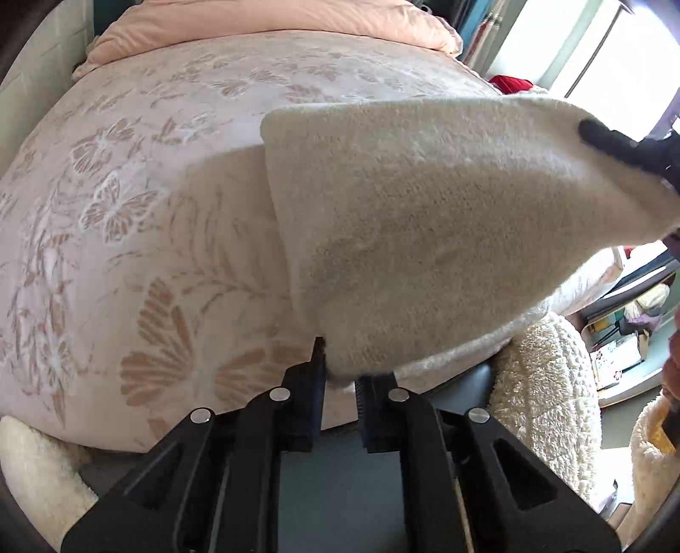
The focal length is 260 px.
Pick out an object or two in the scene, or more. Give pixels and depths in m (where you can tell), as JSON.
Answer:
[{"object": "cream knit garment", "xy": [425, 221]}, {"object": "pink butterfly-patterned bed cover", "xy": [148, 212], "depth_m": 0.197}]

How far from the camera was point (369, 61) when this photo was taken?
1.760ft

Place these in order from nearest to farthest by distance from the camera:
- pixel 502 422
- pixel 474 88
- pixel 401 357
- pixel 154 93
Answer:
1. pixel 401 357
2. pixel 502 422
3. pixel 154 93
4. pixel 474 88

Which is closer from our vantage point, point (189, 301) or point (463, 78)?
point (189, 301)

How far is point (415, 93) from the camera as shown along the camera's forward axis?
46.7cm

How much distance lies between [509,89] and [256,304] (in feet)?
7.090

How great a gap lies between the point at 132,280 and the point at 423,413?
21.8cm

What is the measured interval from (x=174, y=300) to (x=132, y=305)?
39 mm

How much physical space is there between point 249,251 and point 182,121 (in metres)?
0.252

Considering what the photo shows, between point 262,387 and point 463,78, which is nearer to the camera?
point 262,387

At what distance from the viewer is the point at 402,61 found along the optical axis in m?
0.628

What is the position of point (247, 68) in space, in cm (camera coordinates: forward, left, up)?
(38.3, 18.4, 42.0)

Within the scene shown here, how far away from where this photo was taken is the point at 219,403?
0.154 meters

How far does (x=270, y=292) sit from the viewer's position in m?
0.191

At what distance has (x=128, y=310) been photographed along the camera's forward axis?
0.507 feet

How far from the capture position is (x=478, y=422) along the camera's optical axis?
6.0 centimetres

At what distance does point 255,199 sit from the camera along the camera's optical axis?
0.745 ft

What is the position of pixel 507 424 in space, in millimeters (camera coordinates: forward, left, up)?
(174, -154, -135)
